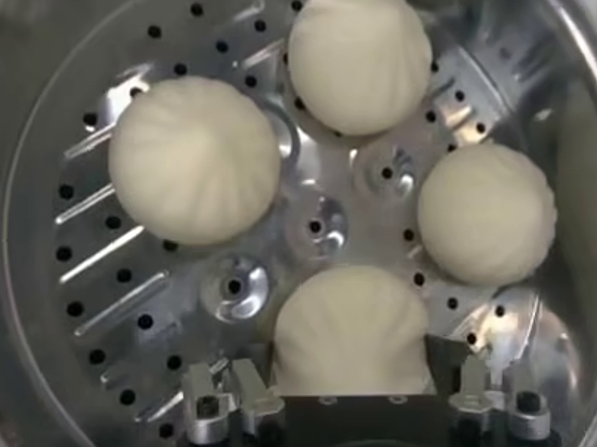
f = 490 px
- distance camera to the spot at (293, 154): 10.0 inches
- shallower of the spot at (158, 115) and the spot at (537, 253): The spot at (158, 115)
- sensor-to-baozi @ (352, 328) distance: 7.7 inches
